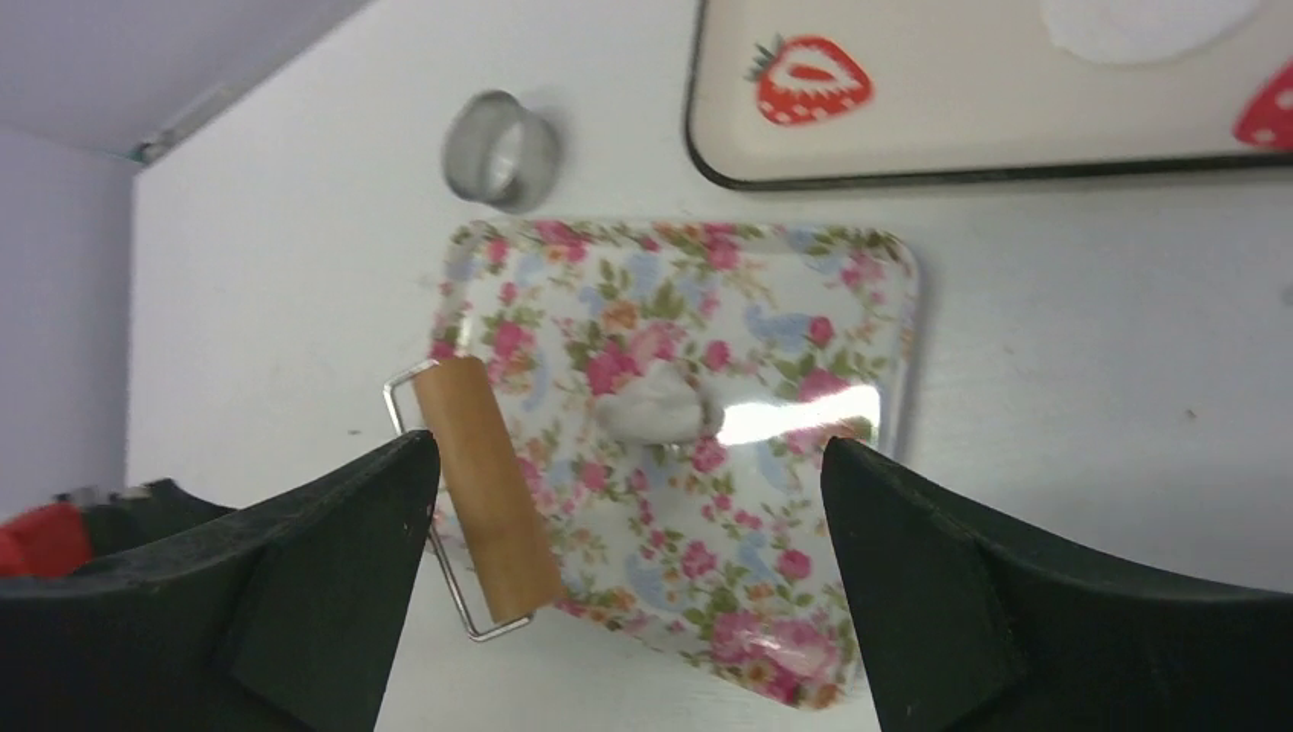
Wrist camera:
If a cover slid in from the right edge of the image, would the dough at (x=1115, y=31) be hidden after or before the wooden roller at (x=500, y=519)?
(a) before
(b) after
(a)

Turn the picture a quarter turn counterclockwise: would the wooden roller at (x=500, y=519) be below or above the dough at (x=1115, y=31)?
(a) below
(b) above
(a)

